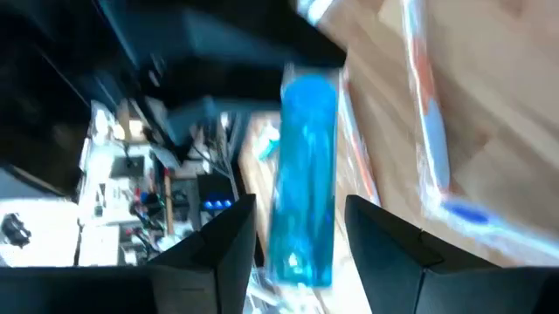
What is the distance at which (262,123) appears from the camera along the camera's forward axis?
51.3 centimetres

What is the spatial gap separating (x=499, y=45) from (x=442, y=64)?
35mm

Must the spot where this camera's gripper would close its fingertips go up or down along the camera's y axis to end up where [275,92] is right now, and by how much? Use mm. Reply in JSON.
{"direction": "up", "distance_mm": 50}

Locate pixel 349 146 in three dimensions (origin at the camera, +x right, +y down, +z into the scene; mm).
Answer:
(69, -13, 285)

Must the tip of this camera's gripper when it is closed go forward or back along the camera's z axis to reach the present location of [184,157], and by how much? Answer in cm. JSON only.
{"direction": "forward", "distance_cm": 6.9}

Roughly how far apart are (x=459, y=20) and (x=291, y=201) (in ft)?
0.573

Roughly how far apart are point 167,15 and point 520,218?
0.191 m

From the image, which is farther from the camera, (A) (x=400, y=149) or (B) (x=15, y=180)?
(A) (x=400, y=149)

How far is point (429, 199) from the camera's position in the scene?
201 mm

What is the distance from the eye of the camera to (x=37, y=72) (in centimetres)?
10.0

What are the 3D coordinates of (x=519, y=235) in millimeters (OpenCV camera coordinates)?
(124, 40, 145)

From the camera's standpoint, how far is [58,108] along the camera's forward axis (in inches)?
4.26

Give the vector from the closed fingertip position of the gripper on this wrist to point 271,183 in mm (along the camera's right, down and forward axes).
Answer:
(-27, 22, 370)

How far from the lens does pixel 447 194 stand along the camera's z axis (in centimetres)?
18.7

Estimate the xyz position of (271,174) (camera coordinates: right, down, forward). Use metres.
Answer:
(-0.017, 0.026, 0.478)

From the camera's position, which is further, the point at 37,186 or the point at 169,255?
the point at 37,186

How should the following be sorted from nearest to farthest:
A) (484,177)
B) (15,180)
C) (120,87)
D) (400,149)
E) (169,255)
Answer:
(169,255)
(15,180)
(120,87)
(484,177)
(400,149)

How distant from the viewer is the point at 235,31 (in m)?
0.095

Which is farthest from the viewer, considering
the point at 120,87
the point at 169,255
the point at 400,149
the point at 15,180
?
the point at 400,149

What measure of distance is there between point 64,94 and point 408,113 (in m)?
0.212

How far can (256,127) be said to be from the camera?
1.789 feet

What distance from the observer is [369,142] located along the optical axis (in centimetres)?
25.8

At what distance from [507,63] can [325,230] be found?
0.490ft

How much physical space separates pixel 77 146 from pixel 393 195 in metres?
0.215

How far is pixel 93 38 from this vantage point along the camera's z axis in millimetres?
108

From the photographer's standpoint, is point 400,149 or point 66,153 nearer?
point 66,153

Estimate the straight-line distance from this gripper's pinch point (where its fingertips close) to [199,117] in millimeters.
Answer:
70
